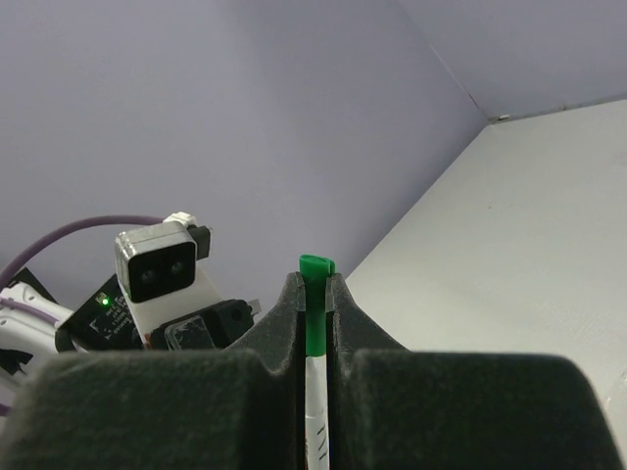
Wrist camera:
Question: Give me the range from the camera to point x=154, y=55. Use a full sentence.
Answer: Point x=154, y=55 lies at roughly 0.678 m from the camera.

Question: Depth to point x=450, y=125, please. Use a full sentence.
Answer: Relative to the camera, point x=450, y=125 sits at a depth of 0.838 m.

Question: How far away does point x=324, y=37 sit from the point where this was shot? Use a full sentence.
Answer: Point x=324, y=37 appears at a camera distance of 0.746 m.

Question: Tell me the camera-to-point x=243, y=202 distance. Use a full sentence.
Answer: From where the picture was taken, point x=243, y=202 is about 0.763 m away.

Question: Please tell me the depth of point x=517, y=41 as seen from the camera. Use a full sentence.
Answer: Point x=517, y=41 sits 0.622 m from the camera.

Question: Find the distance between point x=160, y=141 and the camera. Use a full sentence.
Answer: Point x=160, y=141 lies at roughly 0.706 m from the camera.

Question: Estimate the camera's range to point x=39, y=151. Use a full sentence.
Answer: Looking through the camera, point x=39, y=151 is about 0.657 m away.

